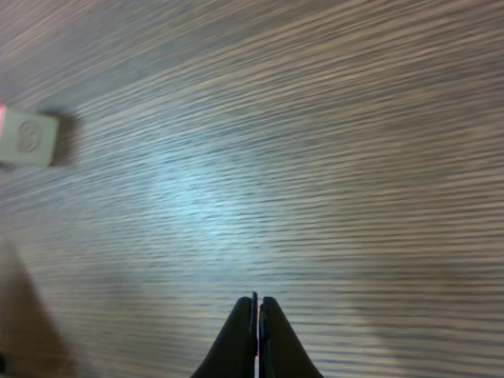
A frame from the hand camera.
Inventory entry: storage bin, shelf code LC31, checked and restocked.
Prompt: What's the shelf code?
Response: LC31

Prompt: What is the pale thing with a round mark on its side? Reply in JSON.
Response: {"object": "small pale block, partly cut off by the photo's edge"}

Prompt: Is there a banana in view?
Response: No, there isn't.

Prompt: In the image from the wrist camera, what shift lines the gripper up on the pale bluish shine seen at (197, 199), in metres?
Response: 0.027 m to the left and 0.002 m up.

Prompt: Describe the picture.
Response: A brown wood-grain surface with a soft bluish shine, a pale block with a round mark at the left edge, and a dark pointed gripper at the bottom.

